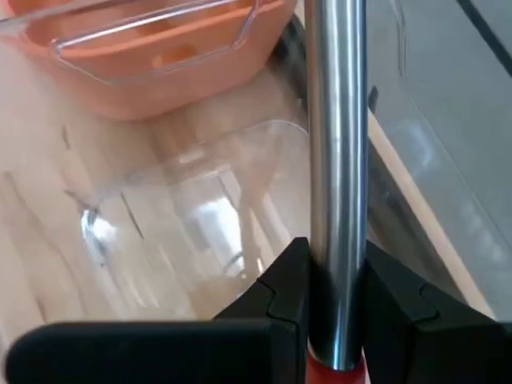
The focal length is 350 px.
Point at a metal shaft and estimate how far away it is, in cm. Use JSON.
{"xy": [335, 16], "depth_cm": 7.3}
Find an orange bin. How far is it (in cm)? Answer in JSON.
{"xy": [141, 57], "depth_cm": 14.5}
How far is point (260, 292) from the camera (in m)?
0.068
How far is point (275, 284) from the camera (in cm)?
7.2
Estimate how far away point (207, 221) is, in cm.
20.1
